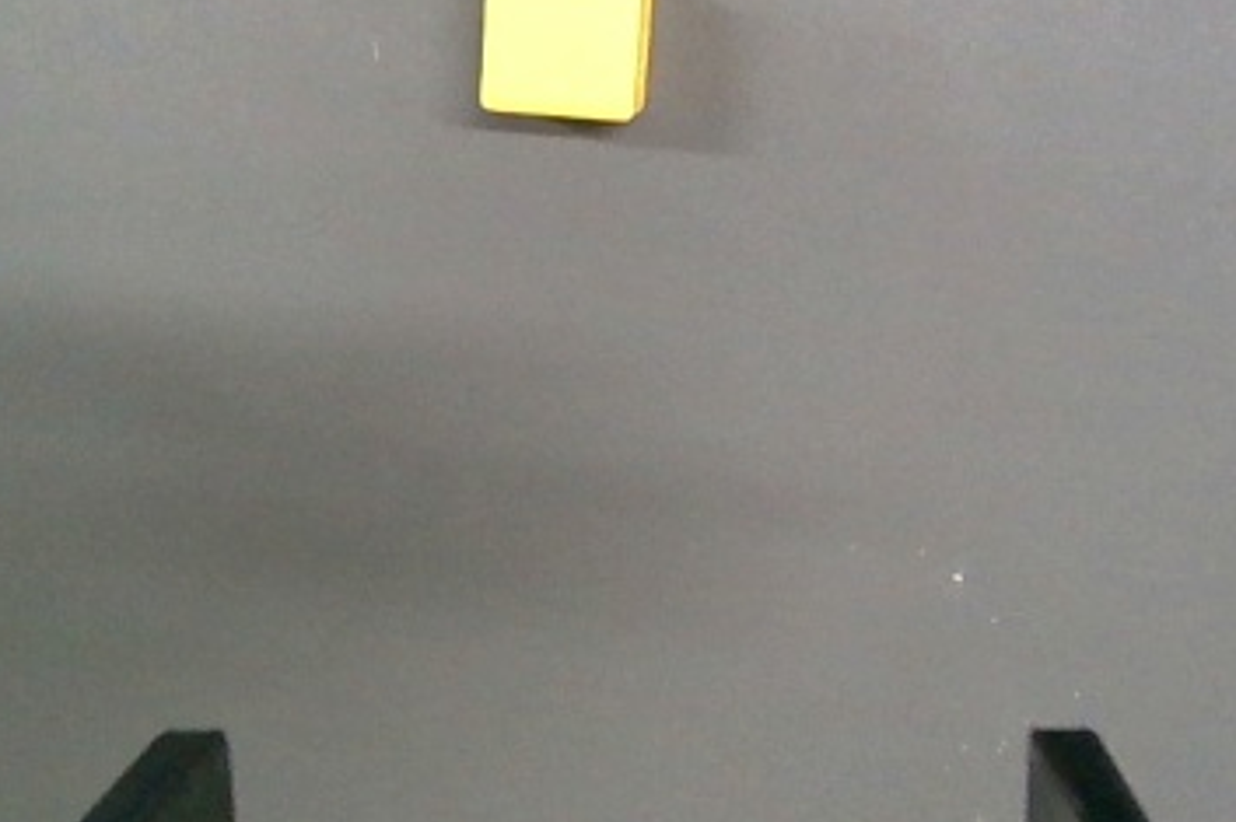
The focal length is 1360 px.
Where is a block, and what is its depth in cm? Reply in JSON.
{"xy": [572, 40], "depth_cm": 43.8}
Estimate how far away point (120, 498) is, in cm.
52.5
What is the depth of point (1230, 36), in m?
0.47
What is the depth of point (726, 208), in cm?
49.3
